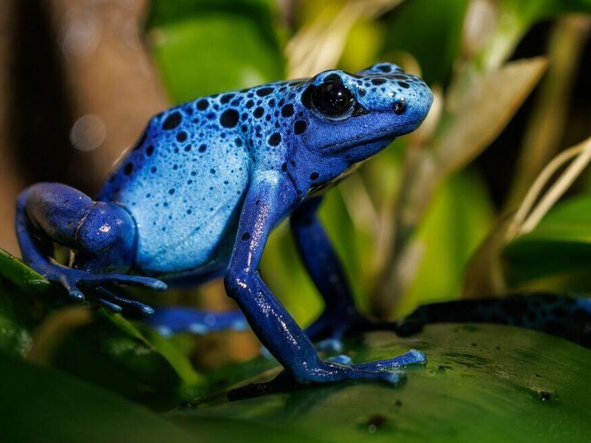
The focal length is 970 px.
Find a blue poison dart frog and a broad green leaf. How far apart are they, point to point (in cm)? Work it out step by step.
Blue poison dart frog: at (231, 207), depth ≈ 9.9 cm
Broad green leaf: at (19, 308), depth ≈ 8.8 cm
Offset in the image plane ≈ 2.1 cm
Depth offset = 9.9 - 8.8 = 1.1 cm
Straight-line distance = √(offset in the image plane² + depth offset²) = √(2.1² + 1.1²) = 2.4 cm
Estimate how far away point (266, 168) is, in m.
0.095
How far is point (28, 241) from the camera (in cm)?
10.0
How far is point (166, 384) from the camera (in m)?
0.093
